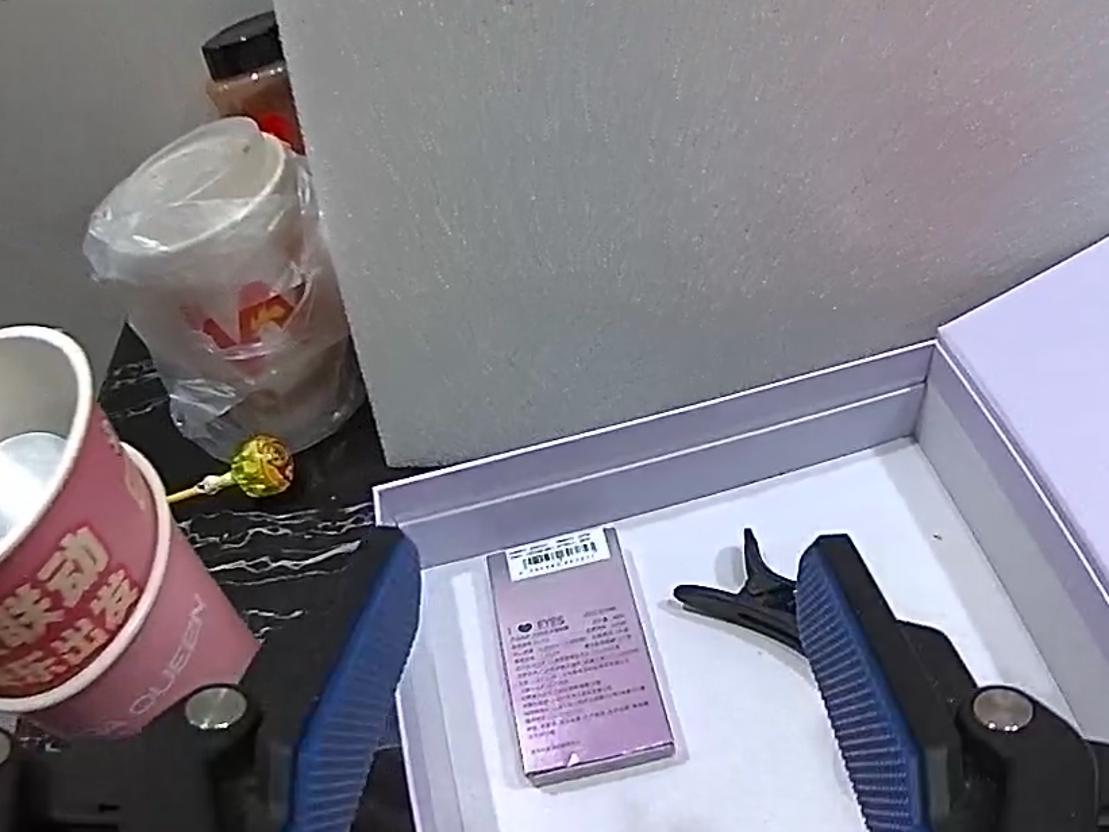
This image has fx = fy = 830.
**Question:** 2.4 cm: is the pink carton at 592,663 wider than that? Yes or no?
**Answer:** Yes.

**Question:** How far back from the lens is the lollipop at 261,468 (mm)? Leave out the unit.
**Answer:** 337

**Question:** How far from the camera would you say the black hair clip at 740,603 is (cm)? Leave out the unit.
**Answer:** 27.4

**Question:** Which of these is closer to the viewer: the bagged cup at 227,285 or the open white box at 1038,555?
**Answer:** open white box

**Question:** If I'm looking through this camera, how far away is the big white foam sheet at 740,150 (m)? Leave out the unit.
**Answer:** 0.276

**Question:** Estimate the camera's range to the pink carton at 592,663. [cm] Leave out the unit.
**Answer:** 26.5

